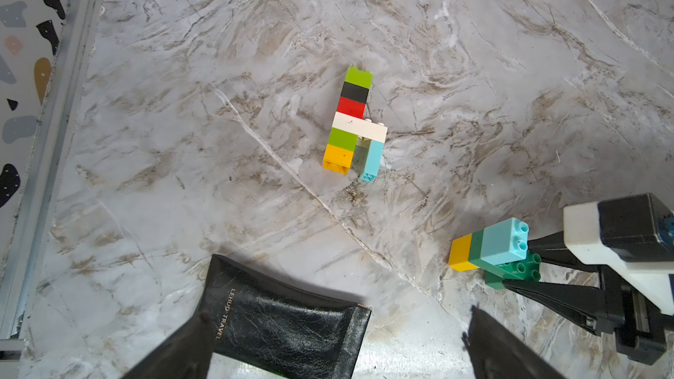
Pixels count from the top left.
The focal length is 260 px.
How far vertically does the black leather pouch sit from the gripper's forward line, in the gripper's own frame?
16.4 cm down
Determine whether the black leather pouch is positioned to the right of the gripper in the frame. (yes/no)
no
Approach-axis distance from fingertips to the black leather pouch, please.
10.9 cm
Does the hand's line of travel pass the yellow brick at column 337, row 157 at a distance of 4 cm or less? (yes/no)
yes
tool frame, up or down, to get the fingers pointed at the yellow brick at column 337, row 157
down
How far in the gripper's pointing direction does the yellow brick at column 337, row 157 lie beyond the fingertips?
21.2 cm
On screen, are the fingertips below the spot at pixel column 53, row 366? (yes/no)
no
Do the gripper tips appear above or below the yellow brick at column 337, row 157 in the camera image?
below
